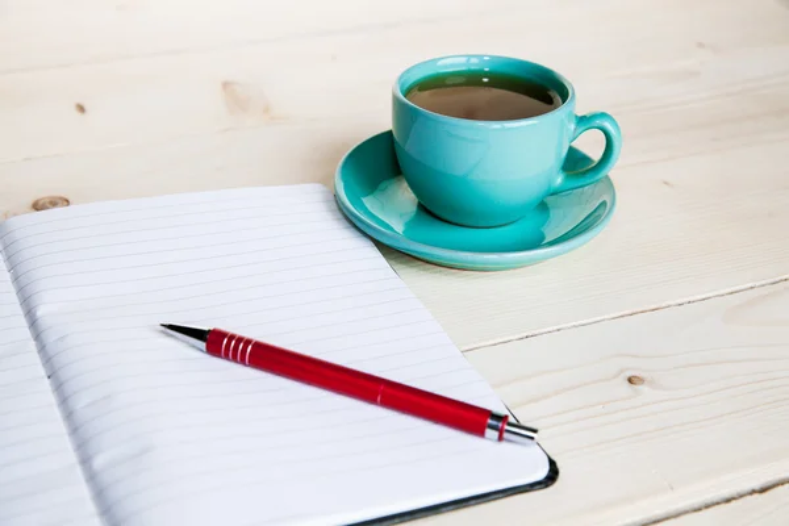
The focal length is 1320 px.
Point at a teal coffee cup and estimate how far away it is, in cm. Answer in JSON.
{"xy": [495, 140], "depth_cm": 59.1}
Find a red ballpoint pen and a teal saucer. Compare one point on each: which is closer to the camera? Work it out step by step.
Red ballpoint pen: at (354, 384), depth ≈ 51.8 cm
Teal saucer: at (453, 242), depth ≈ 61.8 cm
Comparison: 51.8 < 61.8
Answer: red ballpoint pen
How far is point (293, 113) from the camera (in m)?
0.787
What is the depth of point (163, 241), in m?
0.606
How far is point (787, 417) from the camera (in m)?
0.526
